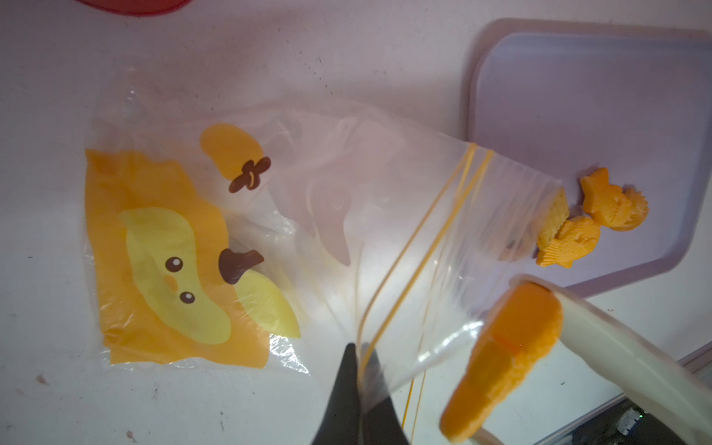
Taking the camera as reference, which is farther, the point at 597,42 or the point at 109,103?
the point at 597,42

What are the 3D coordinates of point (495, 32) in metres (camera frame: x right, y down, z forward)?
(0.100, -0.125, 0.179)

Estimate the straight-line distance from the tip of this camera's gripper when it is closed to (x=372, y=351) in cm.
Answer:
1.1

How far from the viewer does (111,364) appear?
156mm

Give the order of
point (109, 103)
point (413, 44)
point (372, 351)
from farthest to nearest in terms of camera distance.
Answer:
point (413, 44) → point (109, 103) → point (372, 351)

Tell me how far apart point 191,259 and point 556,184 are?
0.292m

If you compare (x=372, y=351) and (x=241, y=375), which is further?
(x=241, y=375)

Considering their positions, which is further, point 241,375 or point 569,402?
point 569,402

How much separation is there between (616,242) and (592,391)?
203 millimetres

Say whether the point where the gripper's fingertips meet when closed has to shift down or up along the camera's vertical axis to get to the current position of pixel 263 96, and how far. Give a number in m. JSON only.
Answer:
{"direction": "up", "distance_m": 0.118}

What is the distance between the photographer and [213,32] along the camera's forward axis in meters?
0.134

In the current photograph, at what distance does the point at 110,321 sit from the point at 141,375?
1.72 inches

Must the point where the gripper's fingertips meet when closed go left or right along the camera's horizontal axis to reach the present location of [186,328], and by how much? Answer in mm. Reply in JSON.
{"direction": "left", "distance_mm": 104}

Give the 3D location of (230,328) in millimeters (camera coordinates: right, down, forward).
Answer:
(-79, 65, 156)

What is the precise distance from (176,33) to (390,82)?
0.122 metres

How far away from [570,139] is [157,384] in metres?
0.372

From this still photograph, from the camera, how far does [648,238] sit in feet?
0.954

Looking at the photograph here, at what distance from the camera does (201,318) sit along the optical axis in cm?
15.0

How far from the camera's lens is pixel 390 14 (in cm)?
15.6

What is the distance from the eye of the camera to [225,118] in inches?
5.63

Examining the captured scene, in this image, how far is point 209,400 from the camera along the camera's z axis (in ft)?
0.595

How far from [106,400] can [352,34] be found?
269 millimetres

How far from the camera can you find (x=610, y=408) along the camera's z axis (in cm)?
35.3

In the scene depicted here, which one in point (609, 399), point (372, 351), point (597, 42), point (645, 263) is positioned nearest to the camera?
point (372, 351)

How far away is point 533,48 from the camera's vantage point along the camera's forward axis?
0.190 m

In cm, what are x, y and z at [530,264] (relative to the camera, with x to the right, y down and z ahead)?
(17.0, 4.2, 24.5)

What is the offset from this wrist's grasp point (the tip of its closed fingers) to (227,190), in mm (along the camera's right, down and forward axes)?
(-77, -66, 53)
